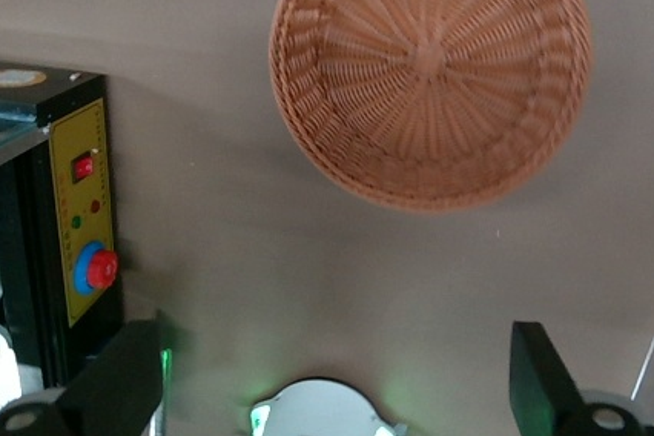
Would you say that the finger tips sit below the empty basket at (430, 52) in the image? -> Yes.
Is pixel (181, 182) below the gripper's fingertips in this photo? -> No.
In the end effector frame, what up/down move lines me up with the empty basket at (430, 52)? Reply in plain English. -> In tool coordinates, the vertical delta from the gripper's pointing axis to the empty basket is 6.6cm up.
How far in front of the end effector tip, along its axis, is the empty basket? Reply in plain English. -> Measured along the approach axis, the fingertips are short of the empty basket by 44.0cm.
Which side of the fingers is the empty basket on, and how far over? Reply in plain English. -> The side offset from the fingertips to the empty basket works out to 6.0cm right.
